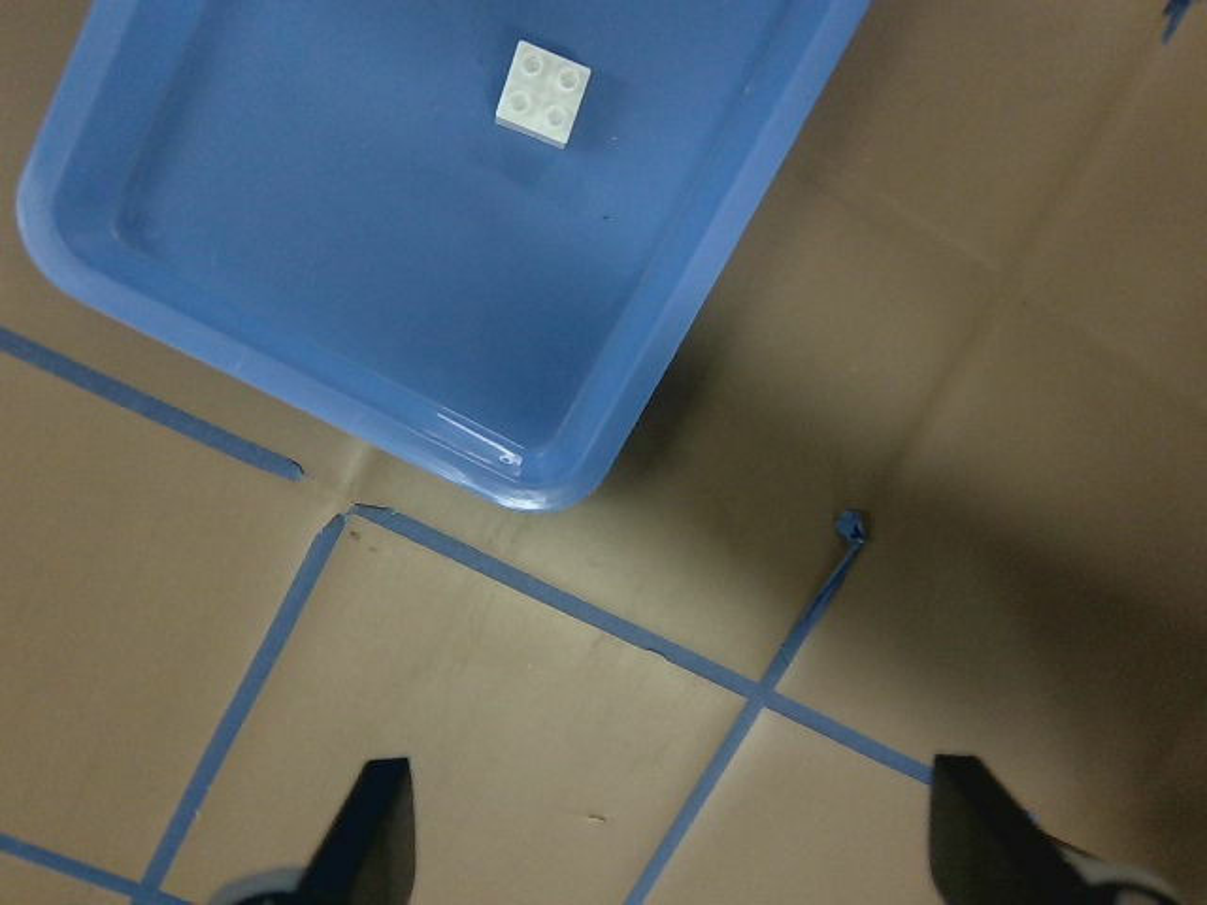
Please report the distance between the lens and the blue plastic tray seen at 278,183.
38.6 centimetres.
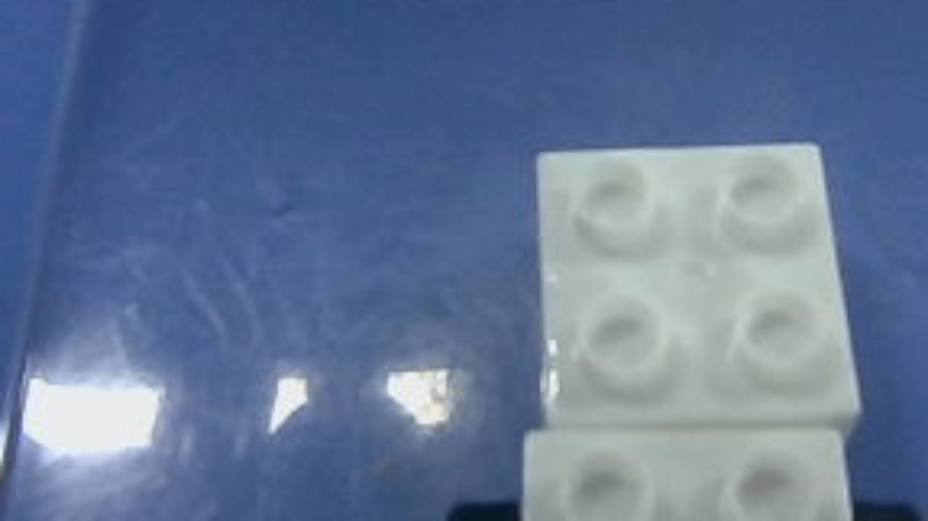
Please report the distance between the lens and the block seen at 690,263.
16.2 centimetres.
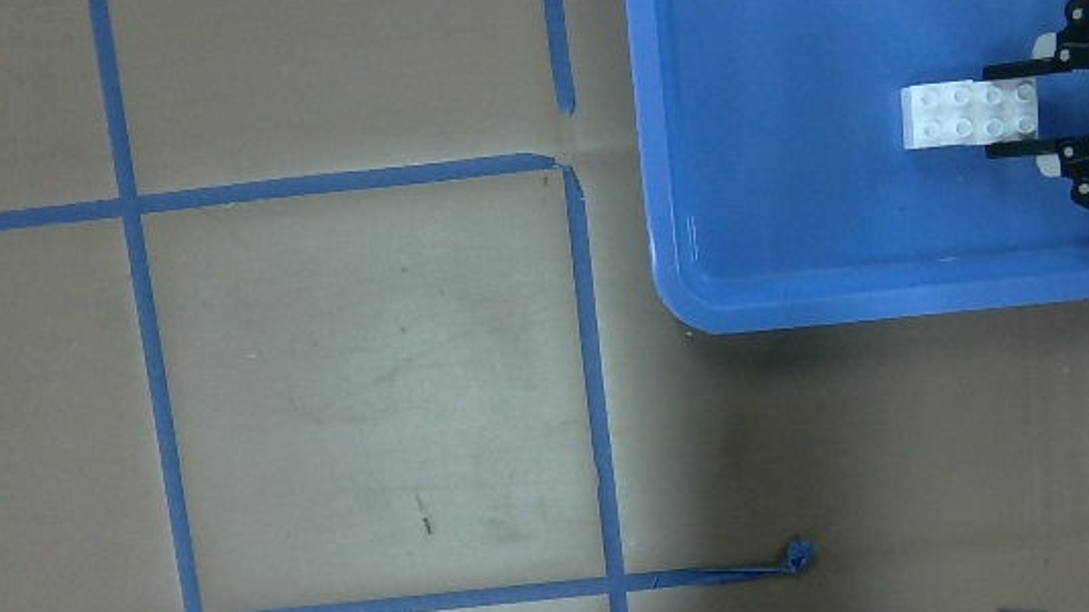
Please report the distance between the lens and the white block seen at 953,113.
48.5 centimetres.
